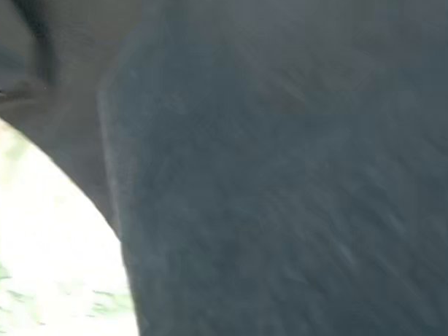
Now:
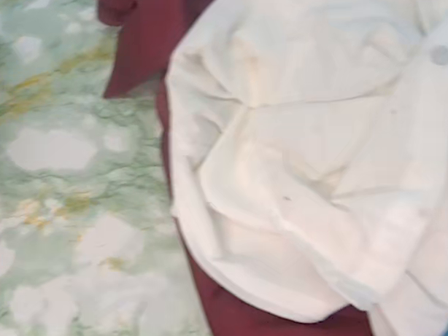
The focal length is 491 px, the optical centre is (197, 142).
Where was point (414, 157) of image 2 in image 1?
out of view
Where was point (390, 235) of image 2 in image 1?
out of view
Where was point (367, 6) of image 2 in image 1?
out of view
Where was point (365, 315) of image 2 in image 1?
out of view
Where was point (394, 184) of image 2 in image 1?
out of view
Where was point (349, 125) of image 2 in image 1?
out of view
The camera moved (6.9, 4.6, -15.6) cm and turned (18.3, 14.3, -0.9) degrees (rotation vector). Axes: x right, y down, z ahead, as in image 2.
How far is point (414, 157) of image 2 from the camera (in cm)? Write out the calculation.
In image 1: out of view, so can't triangulate
Estimated depth ≈ 27.0 cm
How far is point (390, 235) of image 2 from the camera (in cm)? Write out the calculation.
In image 1: out of view, so can't triangulate
Estimated depth ≈ 26.7 cm
